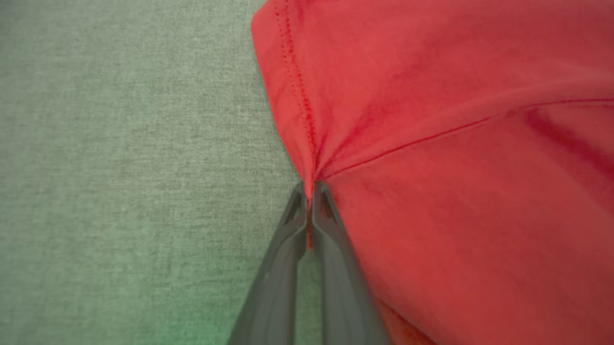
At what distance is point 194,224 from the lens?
0.11 metres

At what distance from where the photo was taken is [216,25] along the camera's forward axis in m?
0.12

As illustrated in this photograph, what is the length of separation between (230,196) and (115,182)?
5.7 cm

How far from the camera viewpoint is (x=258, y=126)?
124mm

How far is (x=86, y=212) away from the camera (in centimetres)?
10.7

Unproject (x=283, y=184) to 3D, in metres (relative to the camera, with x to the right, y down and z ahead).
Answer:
(-0.012, 0.001, 0.119)

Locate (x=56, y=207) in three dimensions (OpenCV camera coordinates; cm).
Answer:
(-12.0, 1.2, 10.5)

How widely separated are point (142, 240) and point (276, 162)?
0.243ft

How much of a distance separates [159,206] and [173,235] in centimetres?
1.7

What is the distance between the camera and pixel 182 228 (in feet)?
0.37

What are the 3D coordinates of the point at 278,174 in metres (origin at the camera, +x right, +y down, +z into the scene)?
(-0.014, -0.004, 0.120)

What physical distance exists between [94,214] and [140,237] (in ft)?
0.08

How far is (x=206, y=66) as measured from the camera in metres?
0.12

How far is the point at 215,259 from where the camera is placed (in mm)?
108

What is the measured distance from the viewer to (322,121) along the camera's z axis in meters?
0.11

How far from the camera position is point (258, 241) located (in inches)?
4.43

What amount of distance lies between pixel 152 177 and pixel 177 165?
0.01m

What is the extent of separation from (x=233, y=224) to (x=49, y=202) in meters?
0.09
